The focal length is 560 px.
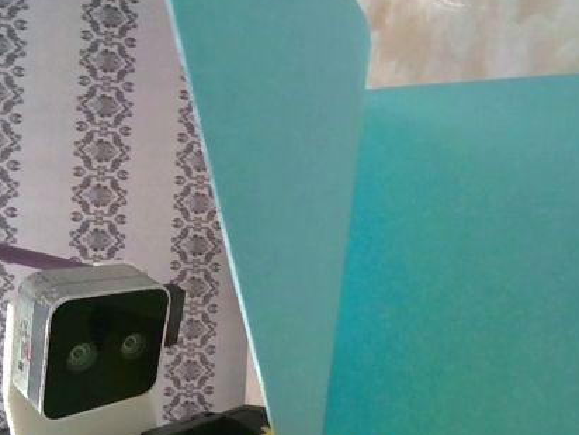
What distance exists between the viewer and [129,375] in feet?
0.613

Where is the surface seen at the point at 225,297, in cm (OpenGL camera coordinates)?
(-9.2, -11.7, -80.0)

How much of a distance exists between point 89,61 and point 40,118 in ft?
0.329

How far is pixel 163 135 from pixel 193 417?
0.613 metres

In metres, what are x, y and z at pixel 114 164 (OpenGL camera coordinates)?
(-0.236, 0.071, -0.760)

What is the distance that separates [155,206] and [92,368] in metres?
0.614

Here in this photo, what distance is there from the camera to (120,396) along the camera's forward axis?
0.187 meters

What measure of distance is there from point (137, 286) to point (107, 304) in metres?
0.012

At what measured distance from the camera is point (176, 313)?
0.197 meters

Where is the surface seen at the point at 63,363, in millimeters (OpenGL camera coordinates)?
(-70, -45, -169)

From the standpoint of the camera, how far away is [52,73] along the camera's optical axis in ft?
2.424

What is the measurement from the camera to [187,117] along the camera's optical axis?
31.14 inches

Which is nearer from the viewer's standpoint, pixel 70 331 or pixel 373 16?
pixel 70 331

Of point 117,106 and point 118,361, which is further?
point 117,106

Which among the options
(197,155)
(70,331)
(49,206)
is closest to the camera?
(70,331)

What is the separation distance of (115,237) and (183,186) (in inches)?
4.55

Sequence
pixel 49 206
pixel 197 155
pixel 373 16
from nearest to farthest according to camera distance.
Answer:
pixel 373 16 → pixel 49 206 → pixel 197 155

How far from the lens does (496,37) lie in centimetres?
29.6

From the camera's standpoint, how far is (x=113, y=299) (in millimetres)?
176

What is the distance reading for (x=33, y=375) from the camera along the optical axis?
0.554 ft

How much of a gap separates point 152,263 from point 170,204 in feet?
0.282

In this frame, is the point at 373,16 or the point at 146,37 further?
the point at 146,37

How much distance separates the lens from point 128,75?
2.521 ft
